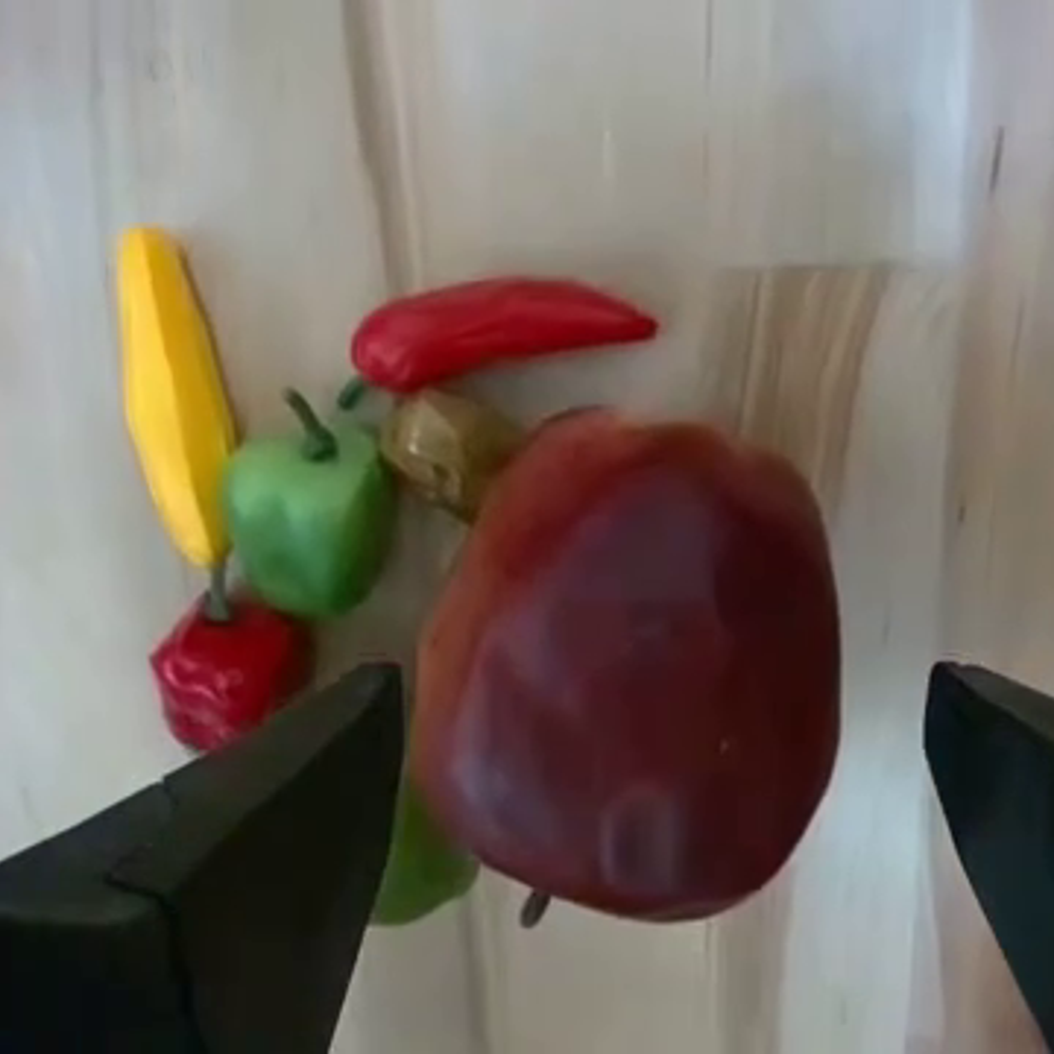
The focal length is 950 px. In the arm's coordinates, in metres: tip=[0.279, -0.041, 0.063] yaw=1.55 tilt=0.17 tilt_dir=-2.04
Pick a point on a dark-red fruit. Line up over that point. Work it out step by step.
Dark-red fruit: pixel (633, 660)
Where the gripper would land: (679, 642)
Offset right in the image ~ -0.006 m
Offset up in the image ~ -0.003 m
Image right, in the arm's axes = (cos(yaw), sin(yaw)) = (cos(1.55), sin(1.55)) = (0.021, 1.000)
Image up, in the arm's axes = (-sin(yaw), cos(yaw)) = (-1.000, 0.021)
Move = offset right * image right + offset up * image up = -0.006 * (0.021, 1.000) + (-0.003) * (-1.000, 0.021) = (0.003, -0.006) m
New position = tip + move = (0.279, -0.041) + (0.003, -0.006) = (0.282, -0.047) m
Length of the move = sqrt(0.003**2 + (-0.006)**2) = 0.007 m
Lined up to begin with (within 0.02 m)? 0.007 < 0.02, so yes
